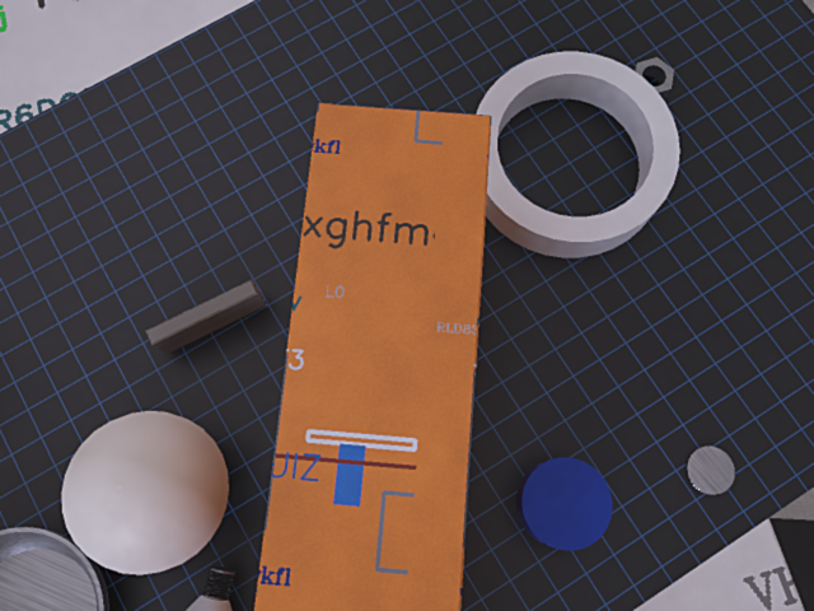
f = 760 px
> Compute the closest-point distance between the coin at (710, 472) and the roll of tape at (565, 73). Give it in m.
0.10 meters
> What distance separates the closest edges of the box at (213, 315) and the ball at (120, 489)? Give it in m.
0.03 meters
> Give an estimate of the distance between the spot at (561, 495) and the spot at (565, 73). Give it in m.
0.20 meters
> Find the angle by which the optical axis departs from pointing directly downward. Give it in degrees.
14°
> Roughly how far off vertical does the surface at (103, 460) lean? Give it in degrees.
66°
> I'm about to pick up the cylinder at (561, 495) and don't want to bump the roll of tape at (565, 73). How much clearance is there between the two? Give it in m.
0.10 meters
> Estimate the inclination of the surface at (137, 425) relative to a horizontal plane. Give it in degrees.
51°
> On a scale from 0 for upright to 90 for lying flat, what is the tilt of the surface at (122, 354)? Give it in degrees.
90°
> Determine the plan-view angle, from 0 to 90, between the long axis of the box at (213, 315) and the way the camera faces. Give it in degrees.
65°
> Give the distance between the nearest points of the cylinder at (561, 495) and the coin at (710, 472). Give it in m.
0.04 meters
